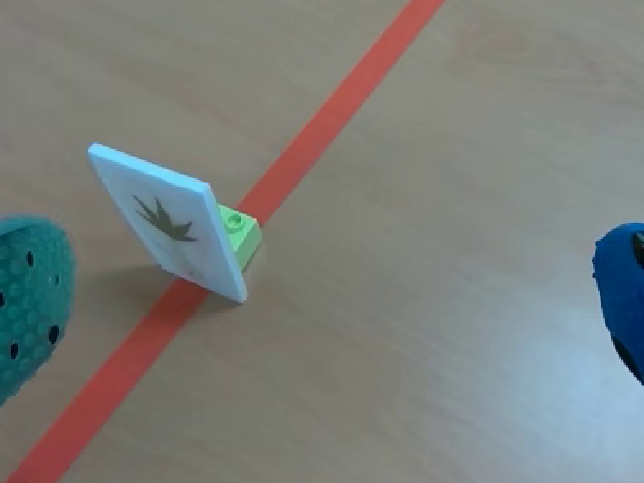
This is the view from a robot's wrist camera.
From the lens, point x=315, y=48 is about 42.2 centimeters away.
Ranking point x=453, y=72 and point x=279, y=339 by depth, the farther comes out as point x=453, y=72.
The camera sees point x=146, y=84 at a depth of 42.1 centimeters.
The camera is separated from point x=344, y=354 by 32.0 centimeters.
Seen from the camera, point x=76, y=7 lies at a depth of 46.2 centimeters.
The photo places point x=330, y=115 at a depth of 39.3 centimeters.
